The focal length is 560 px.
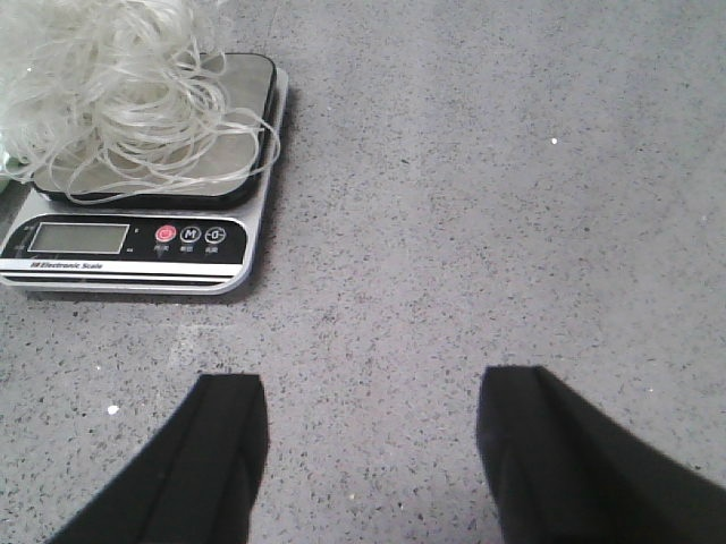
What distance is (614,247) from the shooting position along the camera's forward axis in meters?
0.34

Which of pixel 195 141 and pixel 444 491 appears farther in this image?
pixel 195 141

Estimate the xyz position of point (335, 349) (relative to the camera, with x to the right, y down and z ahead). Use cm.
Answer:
(-1.3, 5.0, 30.6)

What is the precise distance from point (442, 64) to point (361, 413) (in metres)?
0.30

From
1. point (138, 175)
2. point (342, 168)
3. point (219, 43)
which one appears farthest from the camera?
point (219, 43)

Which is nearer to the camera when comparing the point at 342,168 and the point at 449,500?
the point at 449,500

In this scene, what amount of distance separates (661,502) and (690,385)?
0.857ft

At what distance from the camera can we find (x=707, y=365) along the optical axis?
0.30m

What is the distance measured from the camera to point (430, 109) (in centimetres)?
42.6

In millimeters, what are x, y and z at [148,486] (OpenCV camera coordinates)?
(-29, 31, 77)

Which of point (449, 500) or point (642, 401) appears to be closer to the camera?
point (449, 500)

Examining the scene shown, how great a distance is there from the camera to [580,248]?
343mm

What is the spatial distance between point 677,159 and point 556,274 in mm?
140

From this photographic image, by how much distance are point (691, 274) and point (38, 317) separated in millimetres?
380

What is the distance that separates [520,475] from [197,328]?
259 millimetres

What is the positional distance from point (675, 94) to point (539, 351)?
25.8 cm

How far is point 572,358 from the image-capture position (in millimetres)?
300

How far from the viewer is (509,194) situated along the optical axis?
1.219 feet

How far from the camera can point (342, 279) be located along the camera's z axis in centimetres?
33.4

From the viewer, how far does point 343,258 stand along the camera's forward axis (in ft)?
1.12

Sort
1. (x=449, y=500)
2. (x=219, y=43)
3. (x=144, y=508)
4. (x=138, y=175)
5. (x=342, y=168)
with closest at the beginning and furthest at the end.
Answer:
1. (x=144, y=508)
2. (x=449, y=500)
3. (x=138, y=175)
4. (x=342, y=168)
5. (x=219, y=43)

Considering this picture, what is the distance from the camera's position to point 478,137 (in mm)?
406

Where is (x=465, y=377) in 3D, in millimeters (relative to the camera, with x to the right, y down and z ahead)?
(56, 63, 295)
